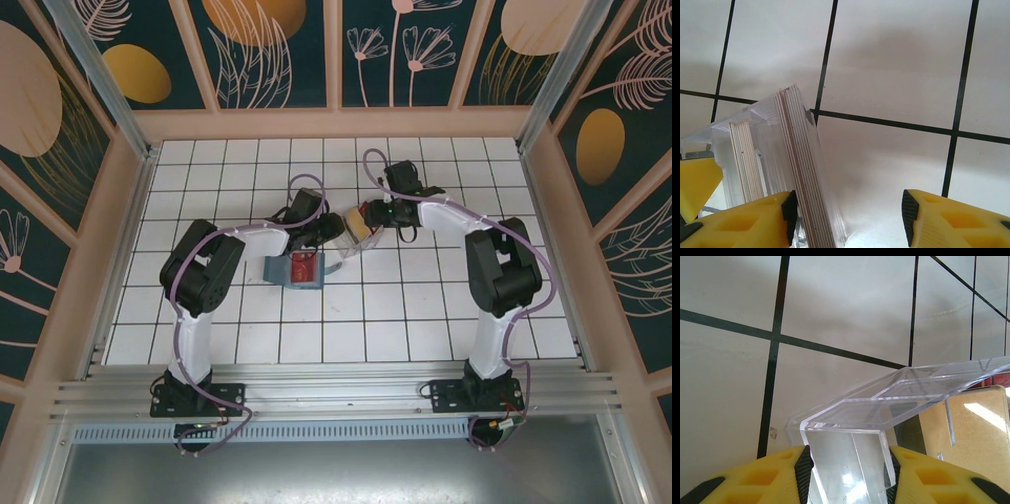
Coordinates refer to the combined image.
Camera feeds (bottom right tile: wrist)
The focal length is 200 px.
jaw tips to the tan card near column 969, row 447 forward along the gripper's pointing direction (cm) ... 0.6
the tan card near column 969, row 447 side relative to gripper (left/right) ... right
